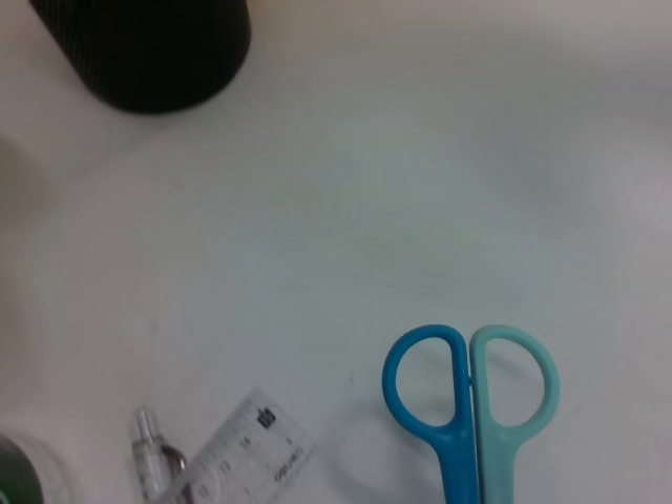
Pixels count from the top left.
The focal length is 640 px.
Question: How far off is the surface at (307, 219) from whoever took this picture?
Answer: Depth: 251 millimeters.

Question: What's the depth to the surface at (83, 114)?
Answer: The depth is 270 millimeters.

Question: Given the surface at (436, 379) and the surface at (557, 42), return the one farther from the camera.
Answer: The surface at (557, 42) is further away.

Question: Pick the nearer of the surface at (331, 30) and the surface at (356, 332).
Answer: Closer: the surface at (356, 332)

Question: How much distance separates the camera from the surface at (55, 171)?
Answer: Looks like 263 millimeters.

